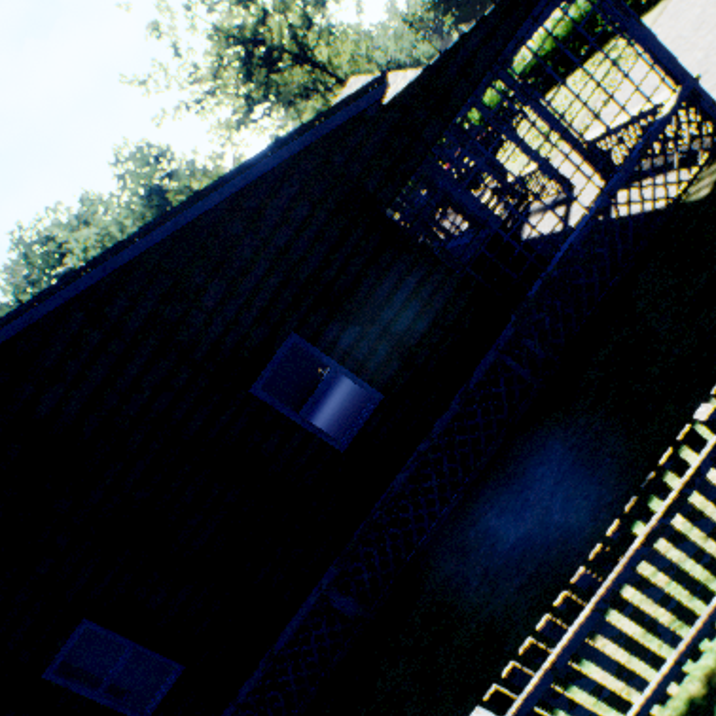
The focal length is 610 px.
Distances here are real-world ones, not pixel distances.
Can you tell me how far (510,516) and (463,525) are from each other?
1.20m

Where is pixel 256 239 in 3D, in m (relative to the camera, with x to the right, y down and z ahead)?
(-1.27, -1.55, 8.62)

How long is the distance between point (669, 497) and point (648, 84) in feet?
48.0

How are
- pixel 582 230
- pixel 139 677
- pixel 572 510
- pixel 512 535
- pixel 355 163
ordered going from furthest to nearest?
pixel 139 677 → pixel 582 230 → pixel 355 163 → pixel 512 535 → pixel 572 510

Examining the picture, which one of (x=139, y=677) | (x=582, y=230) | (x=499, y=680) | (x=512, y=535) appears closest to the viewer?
(x=499, y=680)

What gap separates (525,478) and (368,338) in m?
2.99

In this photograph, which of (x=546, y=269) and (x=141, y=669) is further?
(x=141, y=669)

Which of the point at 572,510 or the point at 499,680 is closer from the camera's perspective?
the point at 499,680

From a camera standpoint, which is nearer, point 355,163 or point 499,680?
point 499,680

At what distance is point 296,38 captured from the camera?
43296 millimetres

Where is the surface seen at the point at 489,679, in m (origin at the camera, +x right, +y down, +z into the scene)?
(1.37, 3.33, 5.89)

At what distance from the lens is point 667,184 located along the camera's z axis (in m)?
9.02

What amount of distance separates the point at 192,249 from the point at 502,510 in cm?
540

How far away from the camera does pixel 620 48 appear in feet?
69.0

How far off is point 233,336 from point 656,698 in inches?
264

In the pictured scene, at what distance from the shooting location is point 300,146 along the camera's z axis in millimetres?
8025

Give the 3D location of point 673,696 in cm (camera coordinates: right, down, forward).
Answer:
(229, 246, 392)

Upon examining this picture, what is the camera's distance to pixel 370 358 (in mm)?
8890

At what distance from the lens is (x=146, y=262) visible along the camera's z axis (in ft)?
28.1

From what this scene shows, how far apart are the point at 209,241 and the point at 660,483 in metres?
6.66

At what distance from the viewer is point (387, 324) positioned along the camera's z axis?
8853 mm

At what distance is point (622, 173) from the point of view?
8742 mm

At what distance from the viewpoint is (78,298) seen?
8549 mm
